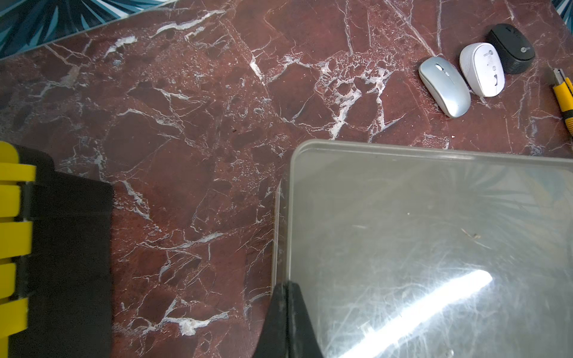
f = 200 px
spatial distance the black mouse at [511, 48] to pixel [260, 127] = 48.1 cm
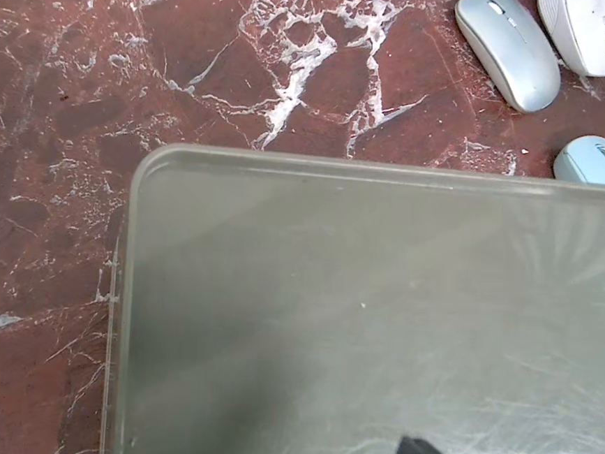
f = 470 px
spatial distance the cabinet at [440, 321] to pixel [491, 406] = 2.6 cm
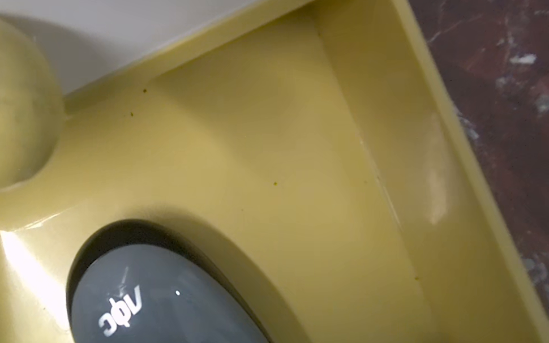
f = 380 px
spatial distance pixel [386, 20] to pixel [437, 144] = 3.5 cm
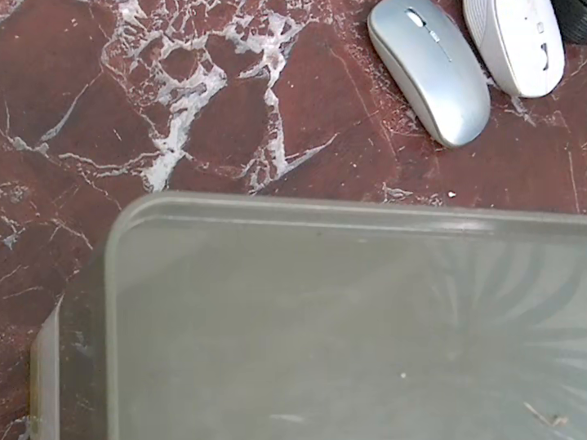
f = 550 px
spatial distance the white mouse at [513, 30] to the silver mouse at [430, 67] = 8.0 cm
